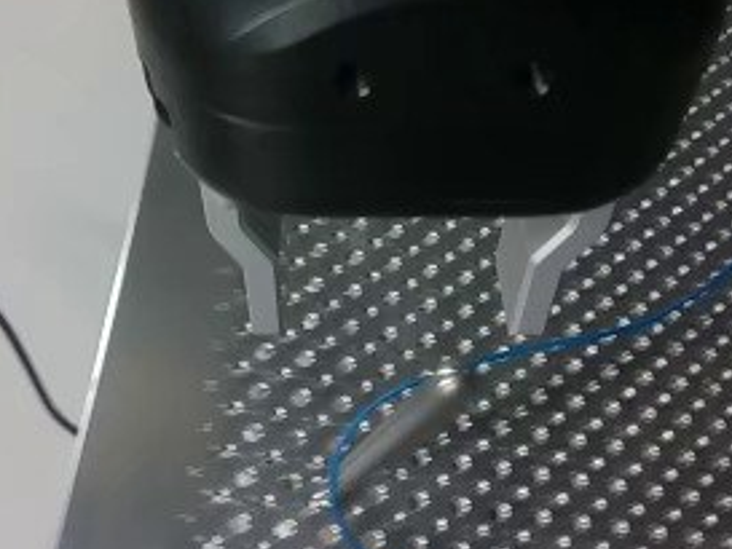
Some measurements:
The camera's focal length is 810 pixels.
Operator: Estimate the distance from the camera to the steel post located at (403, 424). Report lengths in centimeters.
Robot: 26.0
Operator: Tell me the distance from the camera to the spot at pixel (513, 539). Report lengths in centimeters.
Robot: 37.8
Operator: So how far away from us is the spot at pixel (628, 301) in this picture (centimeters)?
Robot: 45.6
